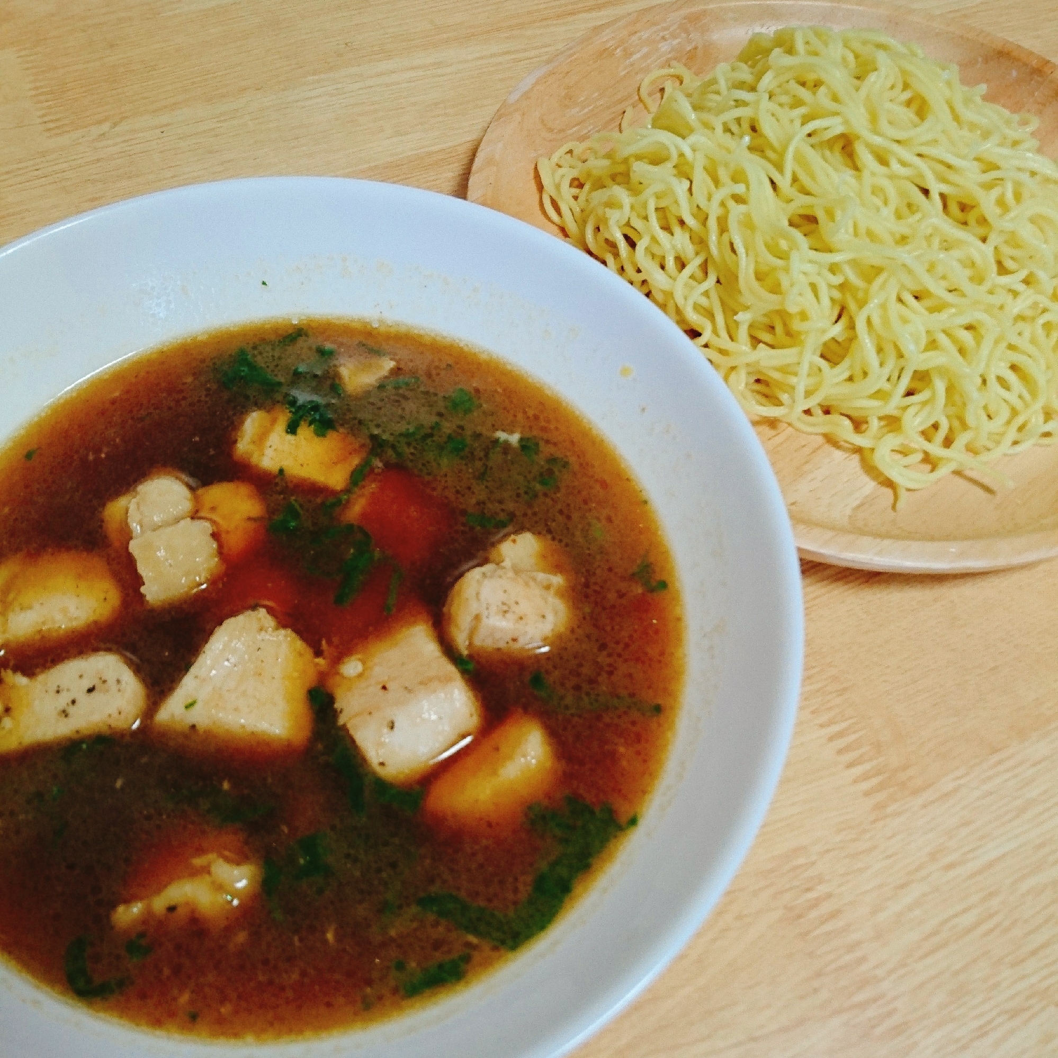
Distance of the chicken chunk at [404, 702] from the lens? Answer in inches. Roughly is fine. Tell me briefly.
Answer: Around 12 inches.
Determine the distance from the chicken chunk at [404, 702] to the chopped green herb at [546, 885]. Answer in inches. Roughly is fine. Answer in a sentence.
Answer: That's roughly 2 inches.
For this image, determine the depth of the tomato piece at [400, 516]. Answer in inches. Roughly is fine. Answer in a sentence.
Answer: I'd estimate 14 inches.
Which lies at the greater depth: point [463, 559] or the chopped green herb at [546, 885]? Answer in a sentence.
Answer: Point [463, 559] is the more distant one.
